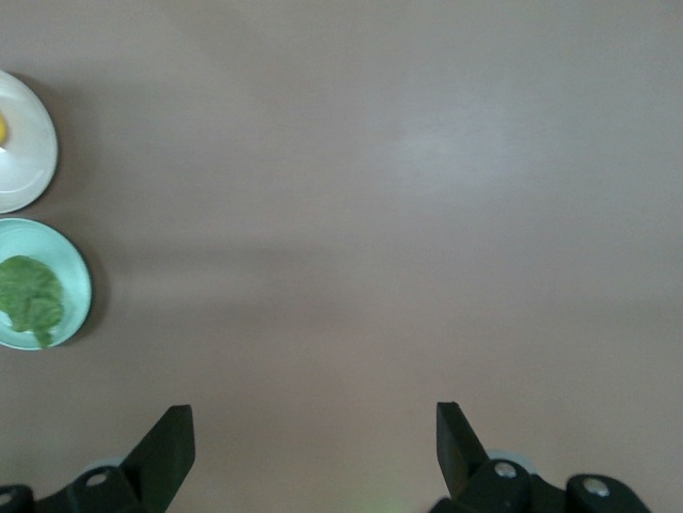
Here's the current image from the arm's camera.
estimated depth of the lettuce @ (x=31, y=297) - 60.4 cm
more remote of the point at (x=113, y=399) and the point at (x=654, y=68) - The point at (x=113, y=399)
shallower of the point at (x=169, y=480) and the point at (x=408, y=100) - The point at (x=169, y=480)
camera range to the point at (x=49, y=106) - 57.3 cm
the point at (x=84, y=360) range from camera - 63.6 cm
